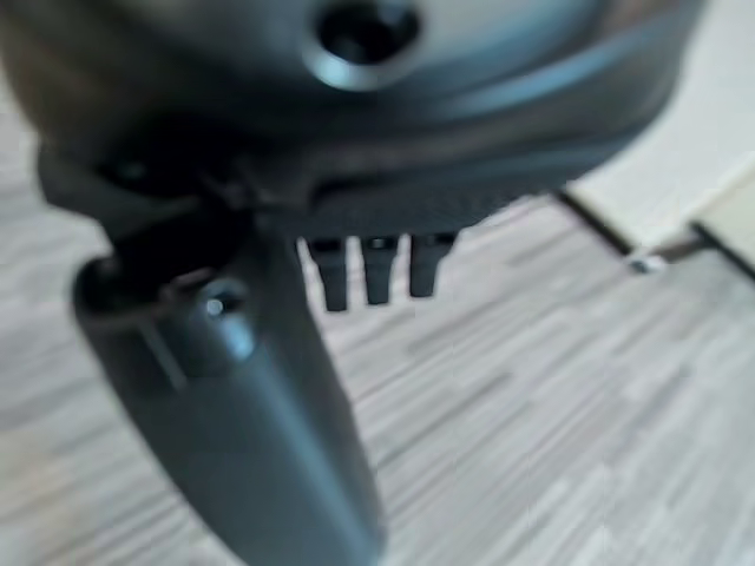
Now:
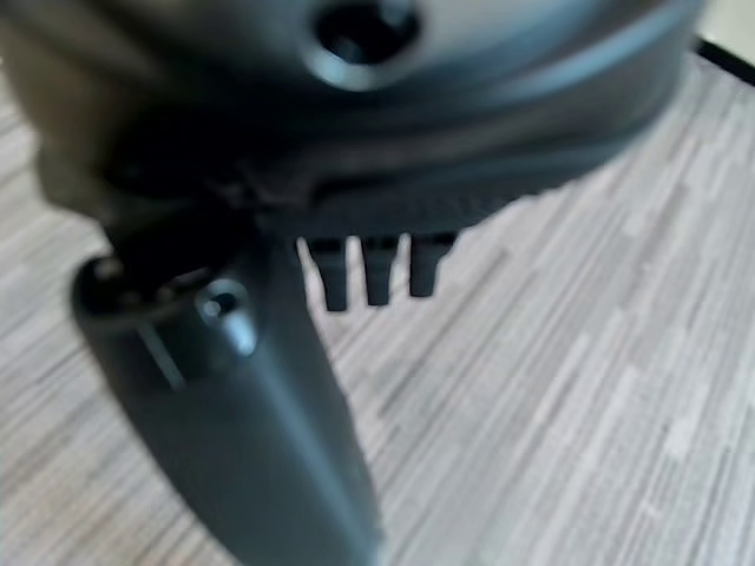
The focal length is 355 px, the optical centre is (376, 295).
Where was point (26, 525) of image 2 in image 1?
out of view
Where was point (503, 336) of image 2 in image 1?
[483, 455]
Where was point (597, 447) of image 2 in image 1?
out of view
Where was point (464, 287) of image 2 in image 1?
[458, 394]
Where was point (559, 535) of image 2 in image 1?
out of view
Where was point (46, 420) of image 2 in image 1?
[37, 396]
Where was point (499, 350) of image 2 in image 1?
[476, 469]
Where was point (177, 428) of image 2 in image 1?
on the gripper
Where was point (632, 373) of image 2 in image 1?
[601, 536]
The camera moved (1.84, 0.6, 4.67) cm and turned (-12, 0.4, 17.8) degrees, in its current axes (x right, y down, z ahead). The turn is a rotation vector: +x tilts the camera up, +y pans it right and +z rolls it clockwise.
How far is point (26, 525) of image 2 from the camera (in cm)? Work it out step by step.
Same point in image 1: out of view, so can't triangulate
Estimated depth ≈ 44.0 cm
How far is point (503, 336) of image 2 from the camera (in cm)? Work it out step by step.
Same point in image 1: (483, 455)
Lens distortion: small
With the camera's turn undone = (483, 455) rotated by (12, -0.4, -17.8) degrees = (504, 336)
Shift in x = 504 - 503 = 1 px, too small to triangulate
Estimated depth ≈ 65.4 cm
